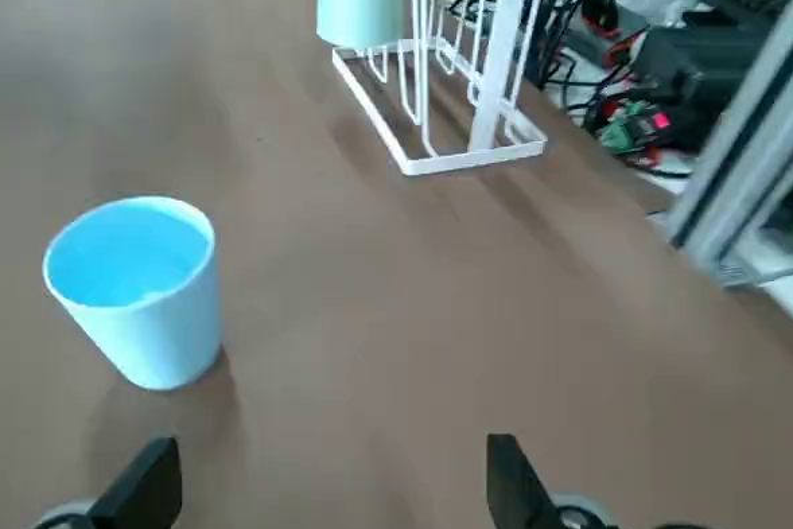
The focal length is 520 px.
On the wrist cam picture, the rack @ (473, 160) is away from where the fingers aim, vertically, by 10 cm up.
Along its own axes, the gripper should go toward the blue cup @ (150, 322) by 9 cm left and 1 cm up.
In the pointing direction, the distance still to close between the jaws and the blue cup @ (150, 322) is 9 cm.
